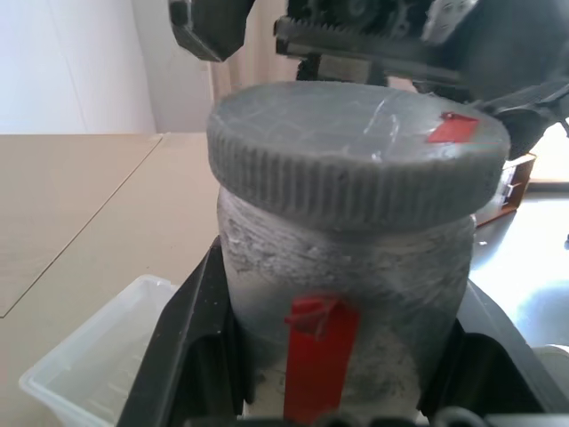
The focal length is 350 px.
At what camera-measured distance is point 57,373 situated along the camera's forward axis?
202mm

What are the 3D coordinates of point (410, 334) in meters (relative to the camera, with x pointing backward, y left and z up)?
(-0.057, -0.020, -0.019)

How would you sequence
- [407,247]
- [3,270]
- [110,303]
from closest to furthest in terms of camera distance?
[407,247]
[110,303]
[3,270]

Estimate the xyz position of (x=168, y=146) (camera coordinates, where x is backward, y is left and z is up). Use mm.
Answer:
(-625, 207, 123)

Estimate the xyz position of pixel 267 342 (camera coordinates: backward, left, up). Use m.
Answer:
(-0.059, 0.003, -0.022)

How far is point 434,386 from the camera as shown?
2.58 inches

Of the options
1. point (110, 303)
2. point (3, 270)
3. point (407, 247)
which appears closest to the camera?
point (407, 247)

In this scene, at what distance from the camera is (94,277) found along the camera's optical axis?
32.0 cm

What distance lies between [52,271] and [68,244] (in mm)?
48

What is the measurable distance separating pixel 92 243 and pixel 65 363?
185 millimetres

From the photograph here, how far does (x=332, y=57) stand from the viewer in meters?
0.115

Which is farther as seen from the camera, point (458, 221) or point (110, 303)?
point (110, 303)

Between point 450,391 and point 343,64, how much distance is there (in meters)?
0.097

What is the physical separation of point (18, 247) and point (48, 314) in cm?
12.6

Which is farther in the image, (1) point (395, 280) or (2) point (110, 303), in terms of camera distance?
(2) point (110, 303)

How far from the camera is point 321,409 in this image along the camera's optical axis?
61 mm

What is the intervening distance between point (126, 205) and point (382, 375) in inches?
17.19

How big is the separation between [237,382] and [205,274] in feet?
0.070

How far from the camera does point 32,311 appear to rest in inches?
11.09

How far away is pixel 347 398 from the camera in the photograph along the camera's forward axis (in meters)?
0.060

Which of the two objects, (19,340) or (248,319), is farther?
(19,340)

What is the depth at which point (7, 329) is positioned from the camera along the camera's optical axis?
26.4 cm

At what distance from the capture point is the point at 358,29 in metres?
0.109
